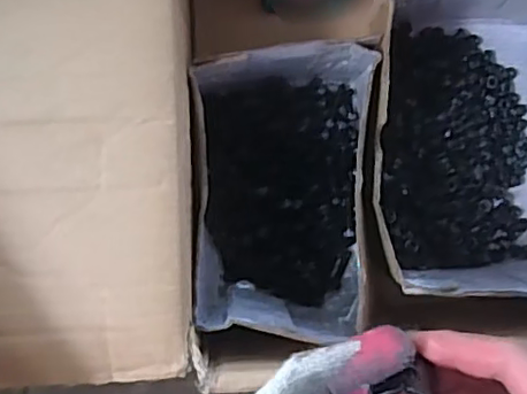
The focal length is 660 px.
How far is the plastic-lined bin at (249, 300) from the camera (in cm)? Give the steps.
Edges: (288, 44), (270, 335)
Real size ≈ 20.4 cm
Size in the image = sqrt((288 - 270)^2 + (335 - 44)^2) = 292 px
Distance = focal length * real size / size in the image = 660 * 20.4 / 292 = 46.1 cm
